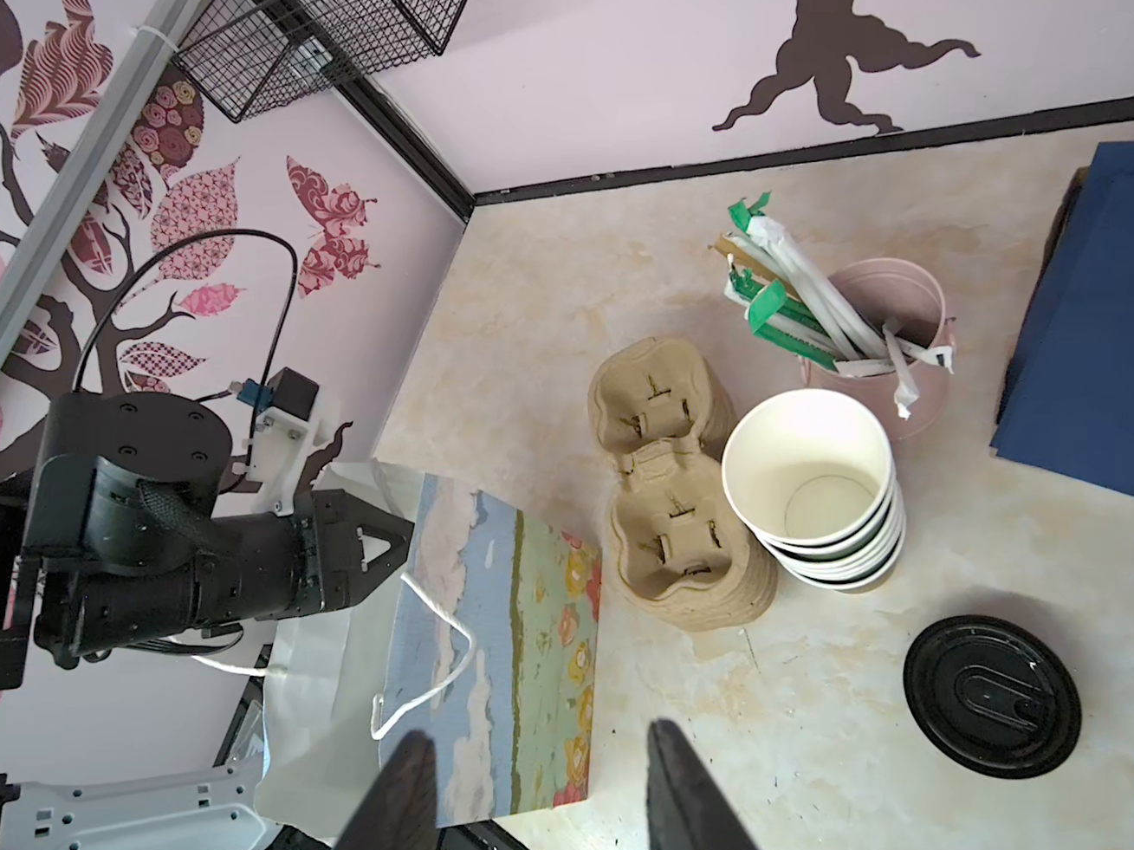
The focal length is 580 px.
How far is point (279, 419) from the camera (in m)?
0.37
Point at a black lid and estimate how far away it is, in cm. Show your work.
Position in the image: (990, 687)
Opposite edges: (951, 758), (1032, 636)
Span in pixels = sqrt((1032 - 951)**2 + (758 - 636)**2) = 146 px
Actual span ~ 8.8 cm
Distance = focal length * actual span / span in pixels = 580 * 8.8 / 146 = 35.0 cm
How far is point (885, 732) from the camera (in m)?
0.42
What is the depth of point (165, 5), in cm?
64.1
